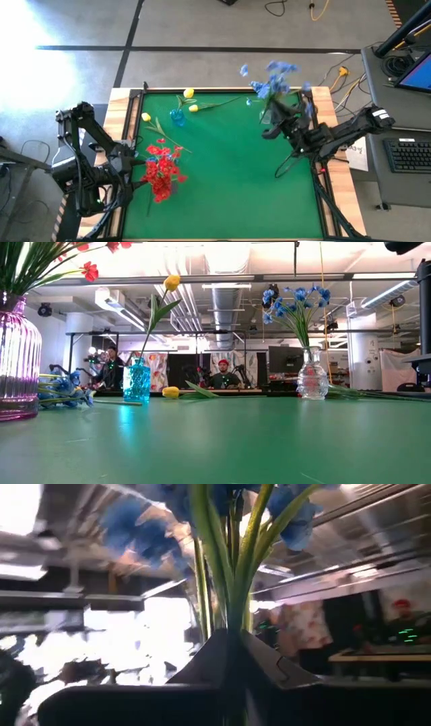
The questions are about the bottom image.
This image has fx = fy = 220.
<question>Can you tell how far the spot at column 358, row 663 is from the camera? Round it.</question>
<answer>240 centimeters</answer>
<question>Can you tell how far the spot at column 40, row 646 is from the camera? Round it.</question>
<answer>373 centimeters</answer>
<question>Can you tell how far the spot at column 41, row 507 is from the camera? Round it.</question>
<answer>234 centimeters</answer>
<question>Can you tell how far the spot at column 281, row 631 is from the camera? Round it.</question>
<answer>431 centimeters</answer>
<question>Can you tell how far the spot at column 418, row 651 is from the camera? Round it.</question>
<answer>214 centimeters</answer>
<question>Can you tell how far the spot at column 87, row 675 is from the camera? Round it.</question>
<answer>353 centimeters</answer>
